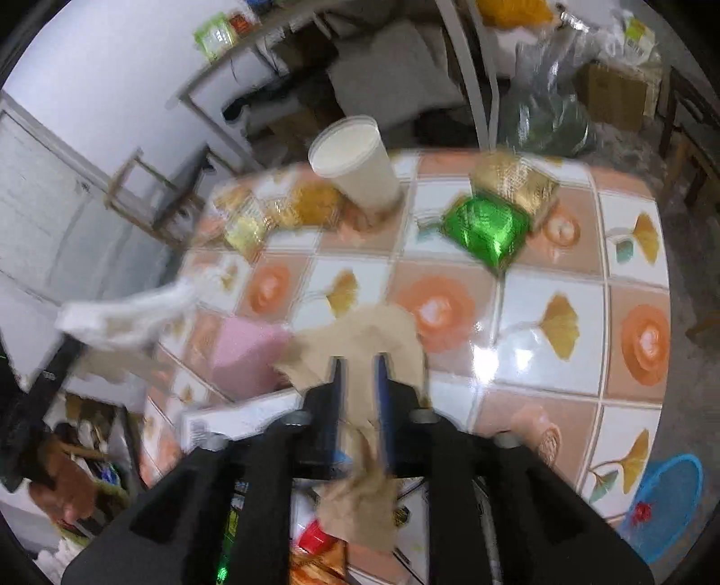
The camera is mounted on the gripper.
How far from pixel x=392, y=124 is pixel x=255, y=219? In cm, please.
They're about 108.0 centimetres apart.
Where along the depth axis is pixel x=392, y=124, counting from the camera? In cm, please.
Estimated at 111.8 centimetres.
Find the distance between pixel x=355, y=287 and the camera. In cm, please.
26.8 centimetres or so.
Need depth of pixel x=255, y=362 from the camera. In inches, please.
Pixel x=255, y=362 sits about 9.7 inches away.
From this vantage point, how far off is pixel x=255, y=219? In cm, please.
Roughly 36.2 centimetres.
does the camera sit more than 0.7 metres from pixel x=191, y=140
Yes
